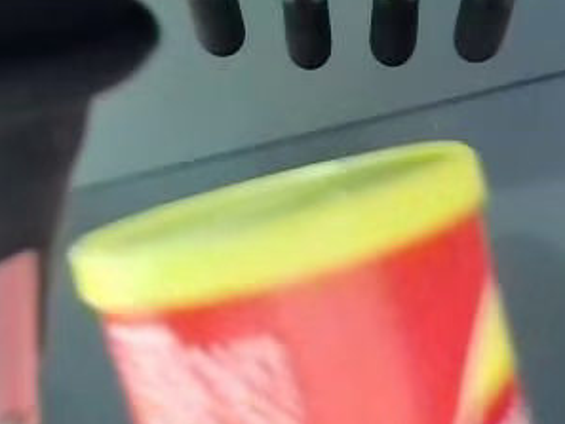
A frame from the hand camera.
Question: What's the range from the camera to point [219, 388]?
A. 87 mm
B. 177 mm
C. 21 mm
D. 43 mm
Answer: A

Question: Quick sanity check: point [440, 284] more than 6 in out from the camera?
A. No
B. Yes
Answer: A

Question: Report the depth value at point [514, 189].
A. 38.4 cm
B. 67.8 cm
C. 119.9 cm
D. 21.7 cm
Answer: D

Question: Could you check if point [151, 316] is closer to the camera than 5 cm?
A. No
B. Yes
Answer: A

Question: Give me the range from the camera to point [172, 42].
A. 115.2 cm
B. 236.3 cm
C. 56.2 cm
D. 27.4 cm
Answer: D

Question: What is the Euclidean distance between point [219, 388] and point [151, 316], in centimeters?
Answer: 1.4 cm.

